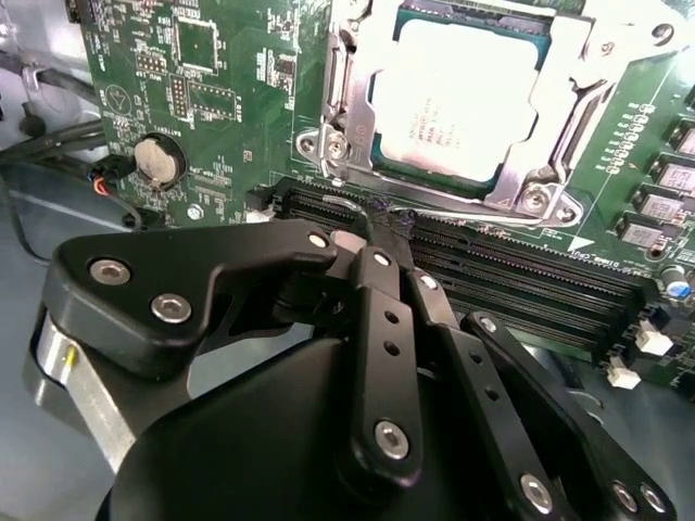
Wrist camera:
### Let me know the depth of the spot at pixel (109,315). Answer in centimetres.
7 cm

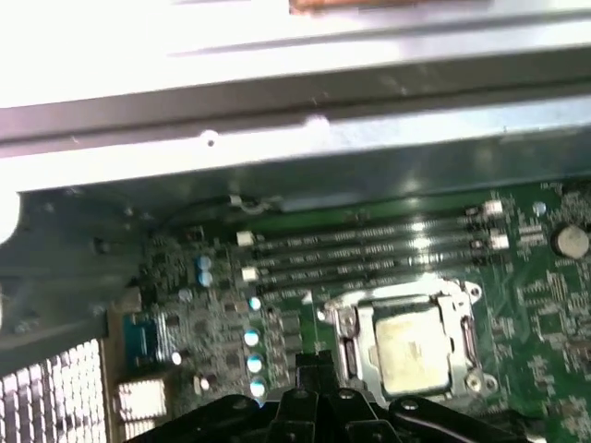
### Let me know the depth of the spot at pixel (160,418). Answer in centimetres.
19 cm

